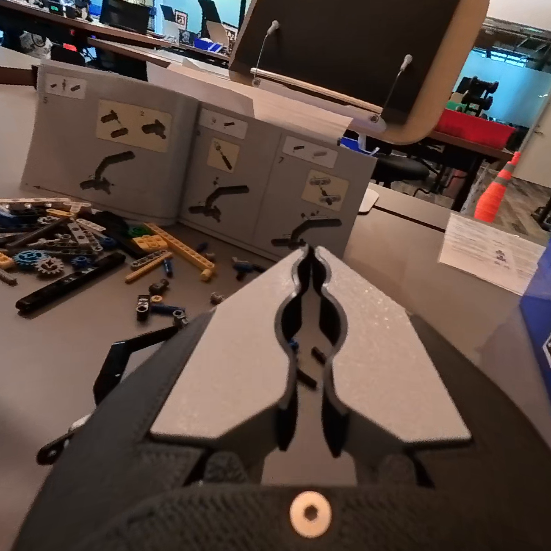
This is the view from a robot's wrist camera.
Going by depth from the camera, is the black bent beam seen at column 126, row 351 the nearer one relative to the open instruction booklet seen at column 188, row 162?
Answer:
yes
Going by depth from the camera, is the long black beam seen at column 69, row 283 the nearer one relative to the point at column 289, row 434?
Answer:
no
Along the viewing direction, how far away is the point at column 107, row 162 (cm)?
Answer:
36.1 centimeters
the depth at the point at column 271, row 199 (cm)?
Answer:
34.6 centimeters
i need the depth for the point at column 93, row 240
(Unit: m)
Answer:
0.325 meters
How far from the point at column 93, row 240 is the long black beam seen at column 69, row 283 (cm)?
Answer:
7.4 centimeters
